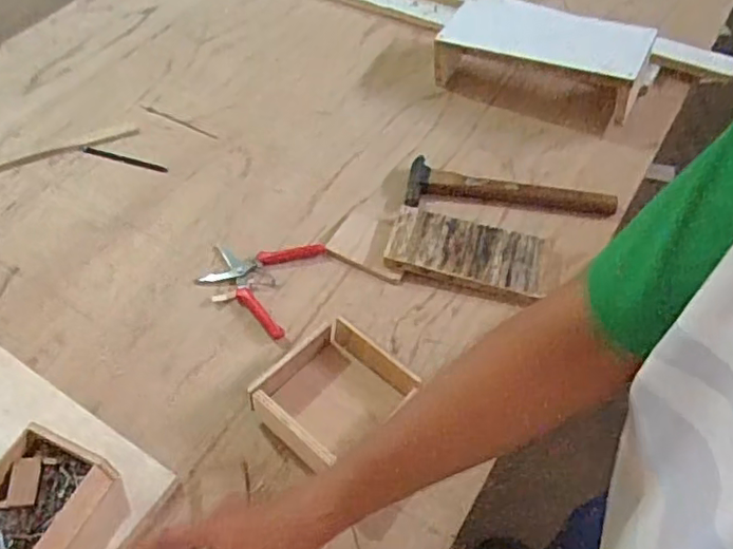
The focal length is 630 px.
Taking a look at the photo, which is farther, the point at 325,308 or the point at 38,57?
the point at 38,57

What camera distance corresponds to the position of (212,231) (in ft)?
3.150

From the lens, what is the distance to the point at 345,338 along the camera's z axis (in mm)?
774

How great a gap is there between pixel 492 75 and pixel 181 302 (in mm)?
618

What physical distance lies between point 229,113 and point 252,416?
0.570 metres

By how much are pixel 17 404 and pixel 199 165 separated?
466 mm

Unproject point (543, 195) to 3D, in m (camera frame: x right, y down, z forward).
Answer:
(0.261, -0.116, 0.931)

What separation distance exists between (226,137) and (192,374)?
438 millimetres

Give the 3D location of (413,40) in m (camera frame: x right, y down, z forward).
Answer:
(0.090, -0.448, 1.208)

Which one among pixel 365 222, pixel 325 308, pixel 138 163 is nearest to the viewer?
pixel 325 308

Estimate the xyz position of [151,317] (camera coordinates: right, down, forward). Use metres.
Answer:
(-0.293, 0.058, 0.862)

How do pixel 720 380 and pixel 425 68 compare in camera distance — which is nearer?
pixel 720 380

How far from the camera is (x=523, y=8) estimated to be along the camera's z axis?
1.137m

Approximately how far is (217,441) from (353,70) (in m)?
0.707

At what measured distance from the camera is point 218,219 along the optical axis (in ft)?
3.206

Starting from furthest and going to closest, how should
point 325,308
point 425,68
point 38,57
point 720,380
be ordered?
1. point 38,57
2. point 425,68
3. point 325,308
4. point 720,380

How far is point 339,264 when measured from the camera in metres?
0.882

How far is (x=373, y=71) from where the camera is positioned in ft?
3.702

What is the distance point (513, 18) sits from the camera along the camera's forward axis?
1.114 meters

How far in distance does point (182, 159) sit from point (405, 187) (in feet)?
1.238

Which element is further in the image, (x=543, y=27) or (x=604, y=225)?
(x=543, y=27)

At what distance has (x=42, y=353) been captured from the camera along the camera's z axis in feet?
2.701

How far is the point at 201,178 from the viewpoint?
1.028 meters
